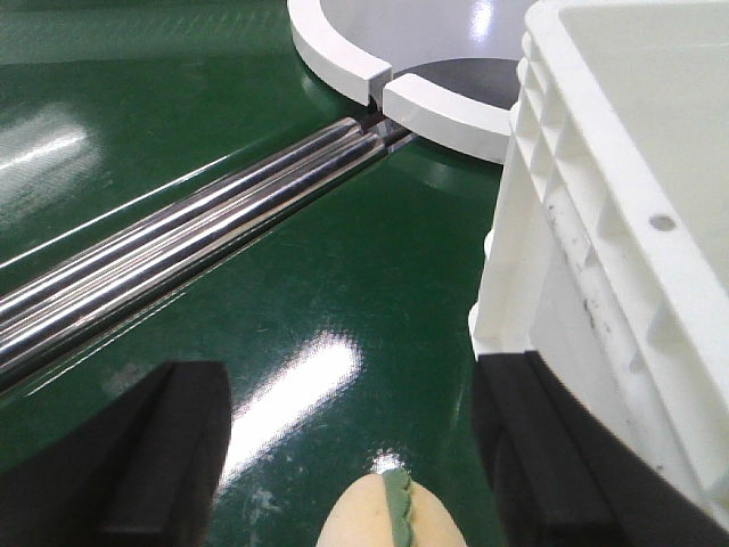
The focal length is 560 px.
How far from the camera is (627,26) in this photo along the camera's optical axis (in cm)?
25.2

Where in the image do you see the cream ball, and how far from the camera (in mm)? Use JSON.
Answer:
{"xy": [393, 519], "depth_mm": 257}

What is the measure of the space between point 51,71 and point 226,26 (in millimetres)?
224

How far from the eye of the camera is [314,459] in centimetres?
34.3

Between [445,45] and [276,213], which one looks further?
[445,45]

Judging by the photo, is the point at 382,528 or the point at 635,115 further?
the point at 635,115

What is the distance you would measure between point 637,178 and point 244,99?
527 mm

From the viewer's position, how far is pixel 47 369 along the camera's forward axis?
0.403 meters

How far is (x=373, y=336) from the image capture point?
403mm

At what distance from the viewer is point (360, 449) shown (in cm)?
34.6

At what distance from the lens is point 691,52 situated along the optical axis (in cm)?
26.0

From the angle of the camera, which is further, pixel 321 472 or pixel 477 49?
pixel 477 49

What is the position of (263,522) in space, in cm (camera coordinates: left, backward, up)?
(4.9, -32.0, -15.4)

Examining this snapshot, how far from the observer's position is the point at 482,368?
102 millimetres

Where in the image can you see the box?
[615, 228]

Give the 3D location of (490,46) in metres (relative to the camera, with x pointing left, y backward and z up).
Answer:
(-0.251, -1.005, 0.365)

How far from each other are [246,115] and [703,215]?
44.2 centimetres

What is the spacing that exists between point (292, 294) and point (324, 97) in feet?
0.920

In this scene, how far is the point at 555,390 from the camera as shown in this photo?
0.309 ft
